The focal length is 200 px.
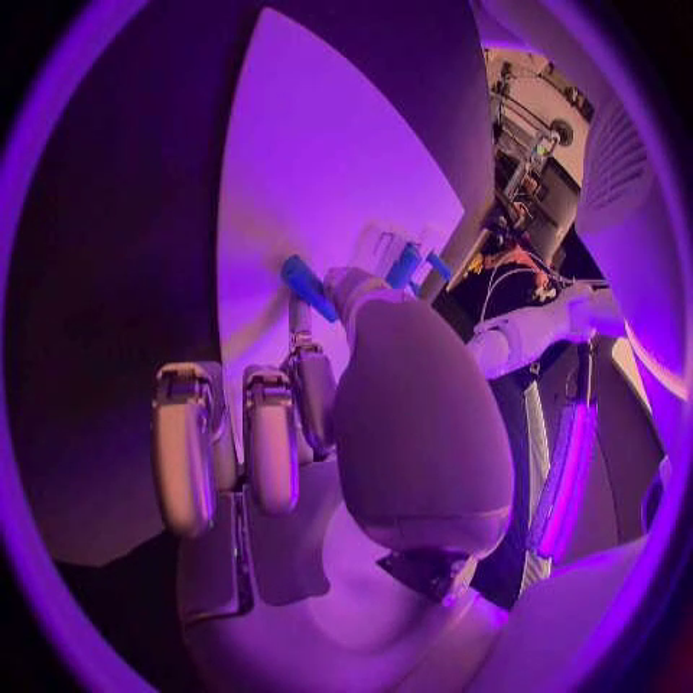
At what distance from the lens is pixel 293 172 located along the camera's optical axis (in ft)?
0.248

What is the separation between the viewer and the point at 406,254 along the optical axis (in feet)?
0.542

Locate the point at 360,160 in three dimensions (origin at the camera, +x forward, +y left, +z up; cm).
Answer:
(9.5, -1.0, 8.7)

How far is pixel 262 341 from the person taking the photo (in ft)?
0.440

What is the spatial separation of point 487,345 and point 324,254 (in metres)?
0.416

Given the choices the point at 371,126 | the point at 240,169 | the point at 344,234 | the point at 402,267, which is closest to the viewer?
the point at 240,169

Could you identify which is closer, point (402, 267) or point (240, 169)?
point (240, 169)

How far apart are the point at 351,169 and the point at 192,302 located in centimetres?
10.5

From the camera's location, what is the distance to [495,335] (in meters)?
0.362

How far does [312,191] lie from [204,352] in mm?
100

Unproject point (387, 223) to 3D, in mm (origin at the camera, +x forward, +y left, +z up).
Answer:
(155, -39, 85)

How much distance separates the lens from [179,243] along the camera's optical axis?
0.059 metres

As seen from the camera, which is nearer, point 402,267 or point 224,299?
point 224,299

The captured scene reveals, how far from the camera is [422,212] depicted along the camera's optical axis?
18.6 centimetres

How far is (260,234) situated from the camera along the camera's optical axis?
8.5 centimetres

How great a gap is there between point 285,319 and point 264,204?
0.239ft

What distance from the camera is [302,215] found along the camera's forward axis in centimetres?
9.5

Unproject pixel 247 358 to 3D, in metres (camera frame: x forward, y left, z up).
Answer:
(0.133, 0.070, -0.009)

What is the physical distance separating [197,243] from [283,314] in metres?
0.074

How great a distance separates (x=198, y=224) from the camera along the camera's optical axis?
61 mm

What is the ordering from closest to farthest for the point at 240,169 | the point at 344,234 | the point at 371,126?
1. the point at 240,169
2. the point at 371,126
3. the point at 344,234

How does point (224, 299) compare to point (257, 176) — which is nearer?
point (257, 176)

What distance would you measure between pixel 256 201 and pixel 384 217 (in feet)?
0.359
